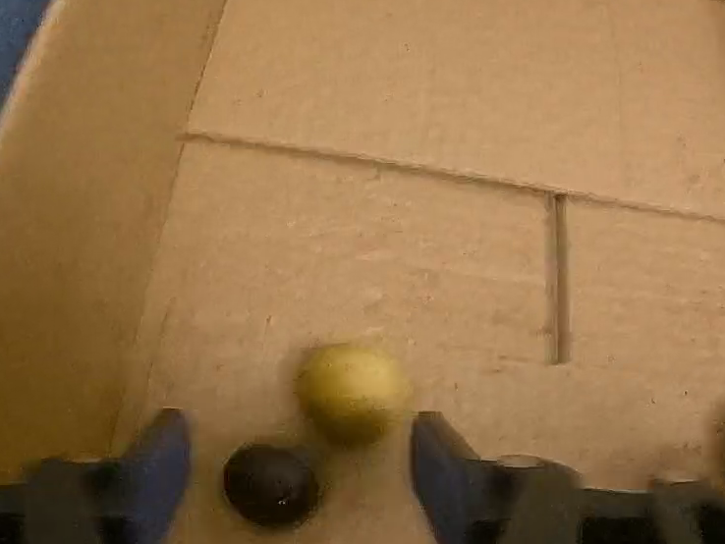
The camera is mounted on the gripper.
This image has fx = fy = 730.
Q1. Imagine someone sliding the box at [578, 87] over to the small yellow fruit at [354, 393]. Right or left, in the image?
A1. Left

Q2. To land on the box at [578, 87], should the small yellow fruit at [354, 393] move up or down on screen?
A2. Up

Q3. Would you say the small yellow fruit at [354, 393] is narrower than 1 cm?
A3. No

